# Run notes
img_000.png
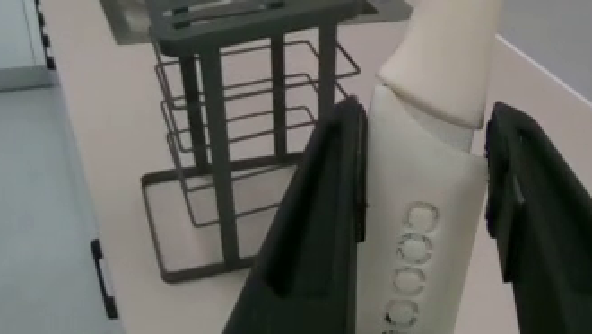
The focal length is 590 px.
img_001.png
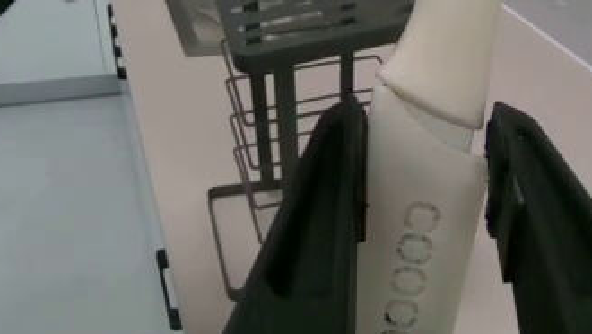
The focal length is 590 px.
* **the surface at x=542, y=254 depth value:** 0.082m
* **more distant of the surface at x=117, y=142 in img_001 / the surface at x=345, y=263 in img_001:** the surface at x=117, y=142 in img_001
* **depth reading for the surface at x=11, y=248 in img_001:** 1.489m
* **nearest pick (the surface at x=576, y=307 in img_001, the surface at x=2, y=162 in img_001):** the surface at x=576, y=307 in img_001
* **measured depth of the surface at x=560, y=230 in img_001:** 0.089m
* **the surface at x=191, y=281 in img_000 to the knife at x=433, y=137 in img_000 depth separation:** 0.349m
